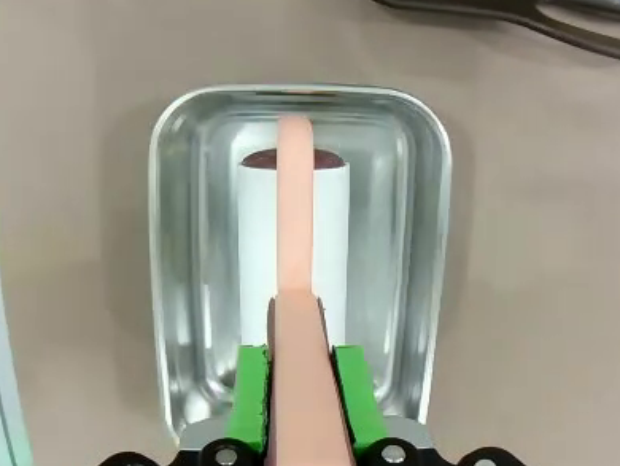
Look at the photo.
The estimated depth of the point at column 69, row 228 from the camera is 306 mm.
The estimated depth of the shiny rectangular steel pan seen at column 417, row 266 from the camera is 269 mm.
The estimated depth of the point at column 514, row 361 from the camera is 314 mm.
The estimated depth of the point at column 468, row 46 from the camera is 278 mm.
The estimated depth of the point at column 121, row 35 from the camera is 283 mm.
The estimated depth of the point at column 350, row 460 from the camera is 107 mm.
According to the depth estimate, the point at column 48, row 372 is 326 mm from the camera.
